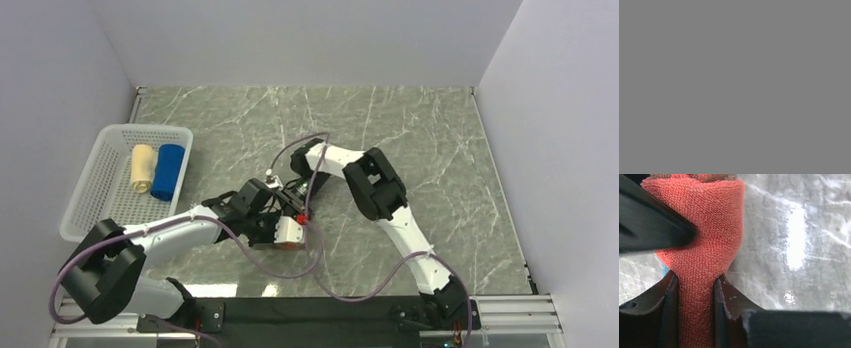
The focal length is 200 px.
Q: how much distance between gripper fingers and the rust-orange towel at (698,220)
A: Straight-line range from the fingertips to the rust-orange towel at (698,220): 49 mm.
